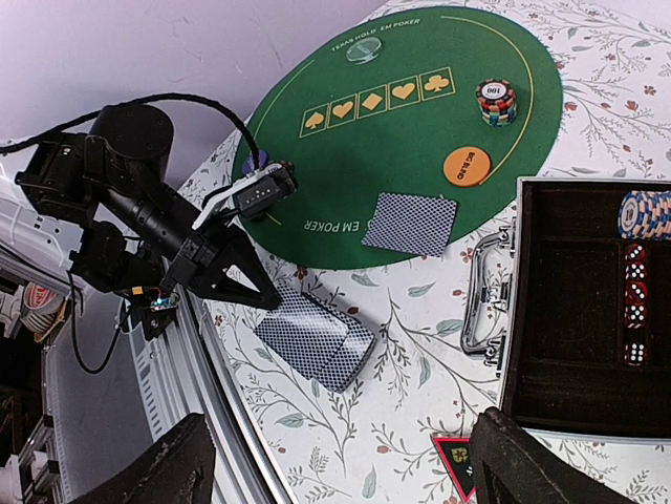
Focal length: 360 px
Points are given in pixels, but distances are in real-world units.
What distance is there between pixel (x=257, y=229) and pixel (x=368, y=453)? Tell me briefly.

Around 0.298 metres, point to point.

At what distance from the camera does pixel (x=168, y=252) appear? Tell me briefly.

Pixel (x=168, y=252) sits about 0.299 metres away.

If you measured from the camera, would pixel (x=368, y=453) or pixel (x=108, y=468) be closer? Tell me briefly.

Looks like pixel (x=368, y=453).

